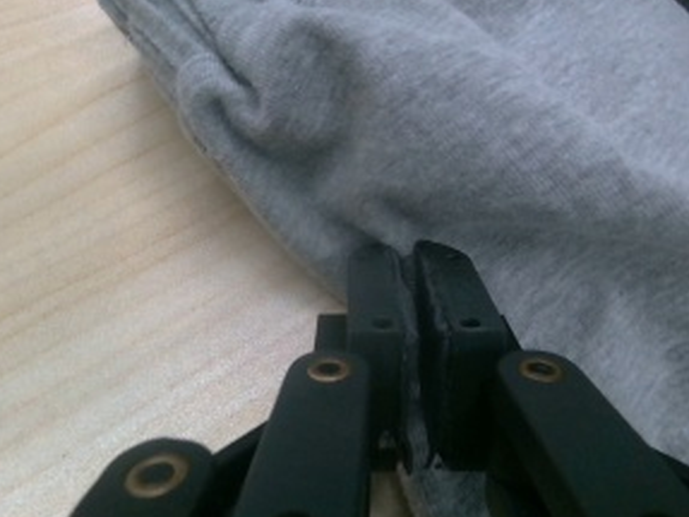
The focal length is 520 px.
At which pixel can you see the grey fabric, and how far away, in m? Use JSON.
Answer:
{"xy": [567, 147], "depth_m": 0.081}

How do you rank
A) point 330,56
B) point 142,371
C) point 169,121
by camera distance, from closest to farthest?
point 330,56
point 142,371
point 169,121

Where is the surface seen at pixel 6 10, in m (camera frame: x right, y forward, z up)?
(-0.091, 0.141, 0.067)

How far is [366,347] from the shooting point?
0.077m

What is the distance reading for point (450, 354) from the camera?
2.96 inches

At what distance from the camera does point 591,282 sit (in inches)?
3.69

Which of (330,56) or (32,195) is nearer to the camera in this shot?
(330,56)

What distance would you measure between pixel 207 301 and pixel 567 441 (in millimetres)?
79

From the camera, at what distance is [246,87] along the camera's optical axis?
3.47 inches

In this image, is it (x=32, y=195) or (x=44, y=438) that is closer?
(x=44, y=438)

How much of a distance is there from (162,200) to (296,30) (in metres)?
0.058

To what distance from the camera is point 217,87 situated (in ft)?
0.289

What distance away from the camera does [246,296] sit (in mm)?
115

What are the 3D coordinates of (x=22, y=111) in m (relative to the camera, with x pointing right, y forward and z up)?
(-0.079, 0.128, 0.036)

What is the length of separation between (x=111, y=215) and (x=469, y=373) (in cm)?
8.8

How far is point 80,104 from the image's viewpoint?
13.1 centimetres

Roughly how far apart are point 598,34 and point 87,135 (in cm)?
11.7

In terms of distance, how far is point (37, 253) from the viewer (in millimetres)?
113
